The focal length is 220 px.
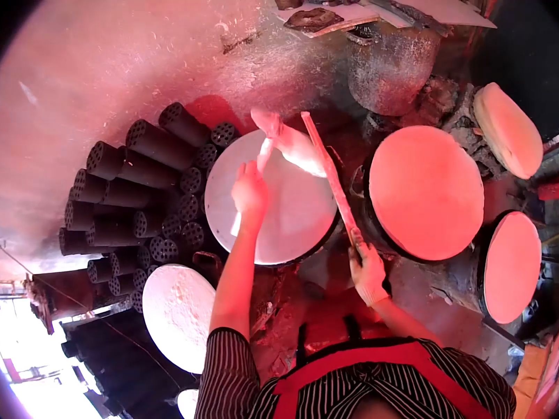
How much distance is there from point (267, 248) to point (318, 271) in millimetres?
912

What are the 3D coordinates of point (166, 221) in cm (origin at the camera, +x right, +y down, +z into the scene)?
(-44.1, 4.3, 75.5)

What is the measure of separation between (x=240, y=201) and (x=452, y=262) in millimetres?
819

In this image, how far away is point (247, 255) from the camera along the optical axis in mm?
414

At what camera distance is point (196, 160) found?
2.549 feet

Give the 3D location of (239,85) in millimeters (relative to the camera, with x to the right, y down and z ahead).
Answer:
(-181, -546, 822)

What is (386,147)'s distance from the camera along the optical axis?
51.4 centimetres

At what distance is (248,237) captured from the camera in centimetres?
42.6

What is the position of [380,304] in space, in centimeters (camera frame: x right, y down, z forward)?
(21.7, 20.5, 39.6)

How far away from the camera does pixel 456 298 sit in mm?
600

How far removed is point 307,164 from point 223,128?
41.5cm

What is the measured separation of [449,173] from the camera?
18.33 inches

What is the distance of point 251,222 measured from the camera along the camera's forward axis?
0.439 metres

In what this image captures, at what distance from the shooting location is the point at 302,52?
764 mm

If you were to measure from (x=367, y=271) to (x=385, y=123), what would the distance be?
0.811 metres

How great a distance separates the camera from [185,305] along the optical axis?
56.0 centimetres

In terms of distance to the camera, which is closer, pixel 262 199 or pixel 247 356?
pixel 247 356

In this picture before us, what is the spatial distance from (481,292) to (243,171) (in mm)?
780

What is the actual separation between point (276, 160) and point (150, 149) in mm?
422
